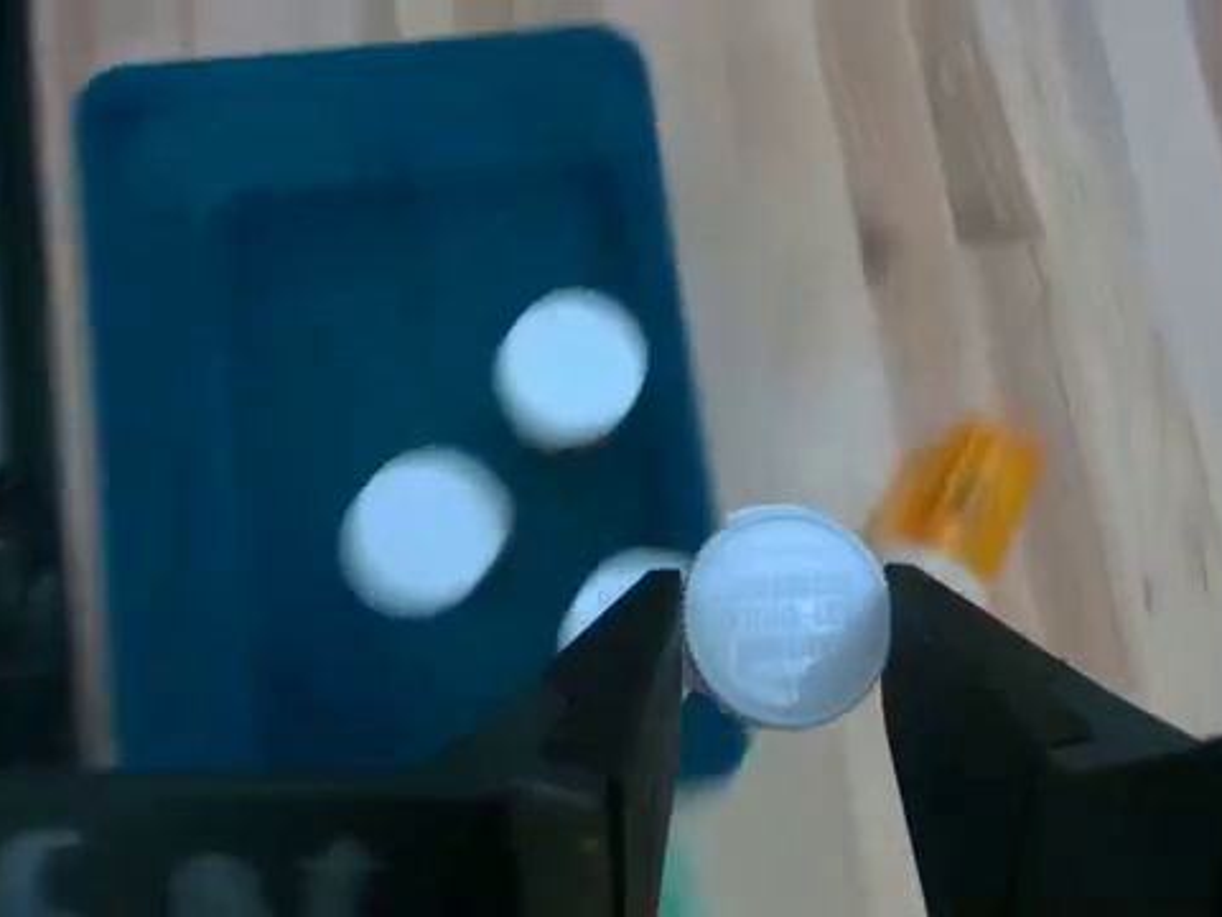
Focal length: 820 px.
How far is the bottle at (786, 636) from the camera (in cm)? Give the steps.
Physical span ≈ 2.5 cm
Opposite edges: (786, 505), (786, 729)
Span in the image = 729 − 505 = 224 px
Distance from the camera = focal length × physical span / span in the image = 820 × 2.5 / 224 = 9.2 cm
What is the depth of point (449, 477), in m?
0.25
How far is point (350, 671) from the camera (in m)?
0.31
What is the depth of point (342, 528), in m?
0.31
